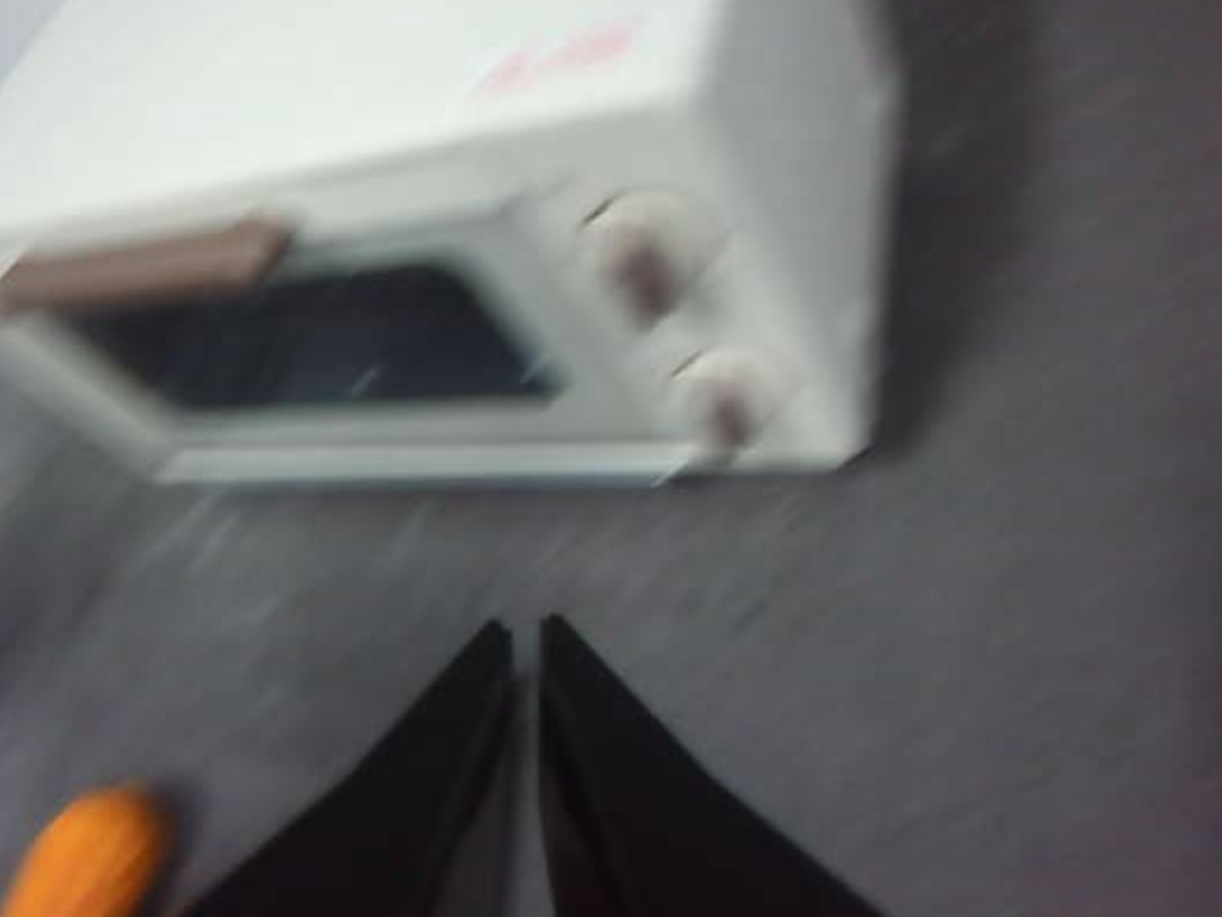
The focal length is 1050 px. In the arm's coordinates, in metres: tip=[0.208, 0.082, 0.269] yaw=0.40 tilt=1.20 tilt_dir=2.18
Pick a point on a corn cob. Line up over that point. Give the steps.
Corn cob: pixel (85, 864)
Where the gripper would land: below the picture
Gap right in the picture ≈ -0.302 m
Gap up in the picture ≈ 0.095 m
Picture right, in the arm's axes = (cos(yaw), sin(yaw)) = (cos(0.40), sin(0.40)) = (0.921, 0.389)
Picture up, in the arm's axes = (-sin(yaw), cos(yaw)) = (-0.389, 0.921)
Move = gap right · picture right + gap up · picture up = -0.302 · (0.921, 0.389) + 0.095 · (-0.389, 0.921) = (-0.315, -0.030) m
Target = tip + move = (0.208, 0.082) + (-0.315, -0.030) = (-0.107, 0.052) m
Distance to move = √((-0.315)² + (-0.030)²) = 0.316 m
Lined up already (within 0.02 m)? 0.316 ≥ 0.02, so no
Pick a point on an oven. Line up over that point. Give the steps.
Oven: pixel (434, 218)
Where the gripper would land: below the picture
Gap right in the picture ≈ -0.062 m
Gap up in the picture ≈ 0.197 m
Picture right, in the arm's axes = (cos(yaw), sin(yaw)) = (cos(0.40), sin(0.40)) = (0.921, 0.389)
Picture up, in the arm's axes = (-sin(yaw), cos(yaw)) = (-0.389, 0.921)
Move = gap right · picture right + gap up · picture up = -0.062 · (0.921, 0.389) + 0.197 · (-0.389, 0.921) = (-0.134, 0.157) m
Target = tip + move = (0.208, 0.082) + (-0.134, 0.157) = (0.074, 0.239) m
Distance to move = √((-0.134)² + 0.157²) = 0.206 m
Lined up already (within 0.02 m)? 0.206 ≥ 0.02, so no
